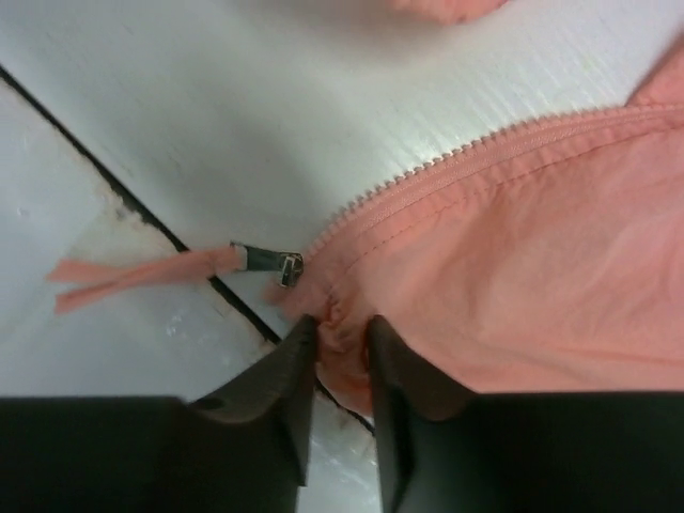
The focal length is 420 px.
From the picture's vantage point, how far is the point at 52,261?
0.472ft

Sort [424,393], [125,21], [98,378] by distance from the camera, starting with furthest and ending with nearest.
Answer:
[98,378] → [125,21] → [424,393]

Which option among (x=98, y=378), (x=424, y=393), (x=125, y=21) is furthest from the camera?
(x=98, y=378)

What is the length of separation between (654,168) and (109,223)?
0.590 feet

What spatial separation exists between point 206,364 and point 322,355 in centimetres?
4.3

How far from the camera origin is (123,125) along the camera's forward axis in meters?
0.136

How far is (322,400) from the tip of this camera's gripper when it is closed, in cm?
2.9

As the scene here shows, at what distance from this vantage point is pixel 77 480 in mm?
30

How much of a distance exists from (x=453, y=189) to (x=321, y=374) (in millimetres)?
76

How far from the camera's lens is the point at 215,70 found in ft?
0.436

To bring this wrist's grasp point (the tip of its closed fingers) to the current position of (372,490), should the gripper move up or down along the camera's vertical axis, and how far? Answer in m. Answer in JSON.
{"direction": "down", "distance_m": 0.064}

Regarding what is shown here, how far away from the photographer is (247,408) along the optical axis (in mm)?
69

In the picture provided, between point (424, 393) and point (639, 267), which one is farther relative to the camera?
point (639, 267)

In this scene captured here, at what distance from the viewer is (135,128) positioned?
0.136 m

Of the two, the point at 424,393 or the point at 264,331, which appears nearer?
the point at 424,393

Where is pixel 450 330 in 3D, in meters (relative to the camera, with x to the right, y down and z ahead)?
(0.034, 0.024, 0.139)

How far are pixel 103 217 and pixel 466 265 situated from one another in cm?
12.3

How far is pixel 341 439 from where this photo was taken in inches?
6.07

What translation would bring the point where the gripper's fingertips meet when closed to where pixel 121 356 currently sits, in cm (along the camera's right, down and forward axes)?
(-7.9, 1.1, 0.1)

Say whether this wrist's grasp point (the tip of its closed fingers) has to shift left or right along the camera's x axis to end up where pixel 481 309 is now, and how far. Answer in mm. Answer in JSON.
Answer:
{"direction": "right", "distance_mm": 46}

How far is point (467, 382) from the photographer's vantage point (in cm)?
14.1

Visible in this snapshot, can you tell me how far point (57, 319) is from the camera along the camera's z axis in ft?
0.484

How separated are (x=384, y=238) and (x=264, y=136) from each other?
5.1 centimetres

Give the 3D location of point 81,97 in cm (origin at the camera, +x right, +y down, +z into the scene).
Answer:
(-8.6, -5.2, 13.5)

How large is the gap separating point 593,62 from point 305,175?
98 millimetres

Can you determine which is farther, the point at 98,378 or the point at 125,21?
the point at 98,378

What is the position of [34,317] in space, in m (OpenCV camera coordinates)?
(-0.111, 0.021, 0.147)
